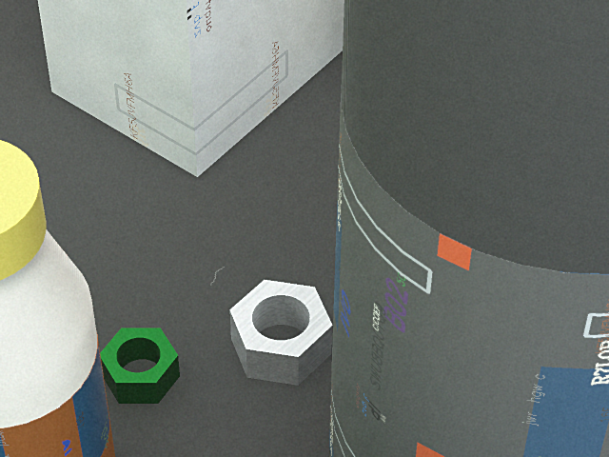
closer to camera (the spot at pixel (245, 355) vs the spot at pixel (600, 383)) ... The spot at pixel (600, 383).
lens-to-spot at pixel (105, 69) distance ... 49.3 cm.
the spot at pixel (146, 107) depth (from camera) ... 49.1 cm.
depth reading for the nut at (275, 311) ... 45.4 cm.
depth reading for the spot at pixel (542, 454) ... 31.0 cm.
